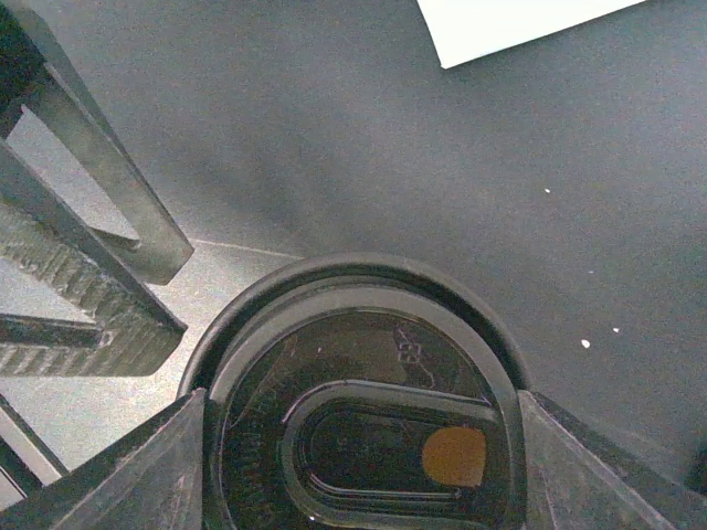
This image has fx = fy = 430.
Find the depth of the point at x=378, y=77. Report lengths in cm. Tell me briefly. The range from the camera to the point at x=378, y=77 is 22.2cm.
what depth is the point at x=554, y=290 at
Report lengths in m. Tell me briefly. From the viewpoint of this photo, the point at x=554, y=290 is 0.217m away.
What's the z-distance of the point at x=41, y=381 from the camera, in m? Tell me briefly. The estimated depth of the point at x=41, y=381 from the camera is 0.206m.
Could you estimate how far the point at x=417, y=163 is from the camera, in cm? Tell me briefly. Relative to the camera, the point at x=417, y=163 sits at a depth of 22.0cm.
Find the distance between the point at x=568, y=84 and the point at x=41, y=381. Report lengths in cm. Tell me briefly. The 3D distance between the point at x=568, y=84 and the point at x=41, y=381 comes to 30.5cm.
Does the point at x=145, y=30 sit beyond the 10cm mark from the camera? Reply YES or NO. YES
